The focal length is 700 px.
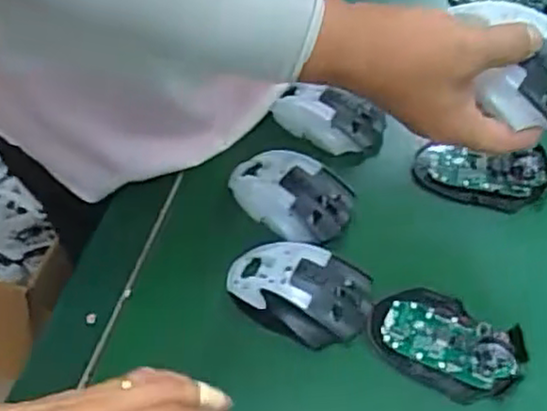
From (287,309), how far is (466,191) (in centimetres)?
20.0

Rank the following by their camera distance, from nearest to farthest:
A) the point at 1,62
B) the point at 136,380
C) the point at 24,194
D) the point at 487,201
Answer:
the point at 136,380 < the point at 1,62 < the point at 487,201 < the point at 24,194

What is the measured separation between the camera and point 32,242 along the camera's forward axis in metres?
1.18

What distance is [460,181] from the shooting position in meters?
0.61

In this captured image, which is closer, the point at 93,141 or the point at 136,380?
the point at 136,380

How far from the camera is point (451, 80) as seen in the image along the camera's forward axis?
1.329 feet

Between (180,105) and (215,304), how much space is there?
18.1 centimetres

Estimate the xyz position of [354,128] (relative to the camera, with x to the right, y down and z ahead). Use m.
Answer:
(0.074, -0.070, 0.639)

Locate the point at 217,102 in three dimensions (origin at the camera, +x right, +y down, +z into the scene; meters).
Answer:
(-0.050, -0.091, 0.620)

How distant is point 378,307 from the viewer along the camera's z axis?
0.54 m

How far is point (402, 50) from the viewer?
383 mm

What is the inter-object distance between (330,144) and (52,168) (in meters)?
0.25

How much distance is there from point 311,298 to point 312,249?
0.04 m

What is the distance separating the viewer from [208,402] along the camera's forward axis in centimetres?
42.1

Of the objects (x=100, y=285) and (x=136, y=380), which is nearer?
(x=136, y=380)

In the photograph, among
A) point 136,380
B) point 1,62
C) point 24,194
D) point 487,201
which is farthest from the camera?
point 24,194

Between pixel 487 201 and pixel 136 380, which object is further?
pixel 487 201

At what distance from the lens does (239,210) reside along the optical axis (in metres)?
0.63

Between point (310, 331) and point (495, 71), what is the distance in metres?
0.23

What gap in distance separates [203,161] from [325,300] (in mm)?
203

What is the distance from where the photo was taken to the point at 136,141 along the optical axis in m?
0.59

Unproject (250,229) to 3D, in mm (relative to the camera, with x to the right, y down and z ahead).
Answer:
(-20, 22, 629)

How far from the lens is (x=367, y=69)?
1.291 ft
